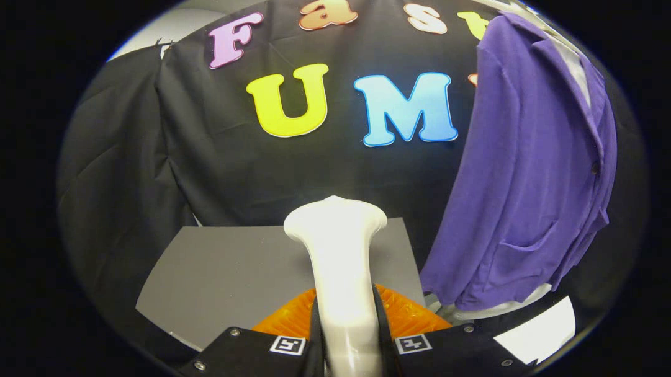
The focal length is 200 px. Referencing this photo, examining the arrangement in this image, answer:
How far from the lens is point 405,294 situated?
204mm

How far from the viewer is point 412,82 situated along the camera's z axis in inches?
24.24

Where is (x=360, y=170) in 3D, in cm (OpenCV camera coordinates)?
(9.5, -7.9, 78.1)

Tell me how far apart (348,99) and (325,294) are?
72.3 cm

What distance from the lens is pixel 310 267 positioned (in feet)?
0.896

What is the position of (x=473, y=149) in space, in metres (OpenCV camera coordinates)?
(0.169, -0.059, 0.206)

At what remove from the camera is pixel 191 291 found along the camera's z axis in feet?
0.801

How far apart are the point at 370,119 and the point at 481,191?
57.7cm

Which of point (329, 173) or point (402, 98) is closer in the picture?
point (402, 98)

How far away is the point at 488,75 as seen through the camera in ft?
0.460

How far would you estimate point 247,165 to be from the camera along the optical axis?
762mm

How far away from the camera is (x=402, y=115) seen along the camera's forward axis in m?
0.674

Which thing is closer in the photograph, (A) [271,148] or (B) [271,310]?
(B) [271,310]

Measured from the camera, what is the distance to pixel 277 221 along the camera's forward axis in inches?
34.30

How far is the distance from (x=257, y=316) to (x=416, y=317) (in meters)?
0.228

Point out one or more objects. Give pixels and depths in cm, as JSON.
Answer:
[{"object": "grey table", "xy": [226, 274], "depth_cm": 27.6}]

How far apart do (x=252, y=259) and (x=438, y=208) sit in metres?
0.780

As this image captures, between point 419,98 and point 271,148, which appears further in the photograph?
point 271,148
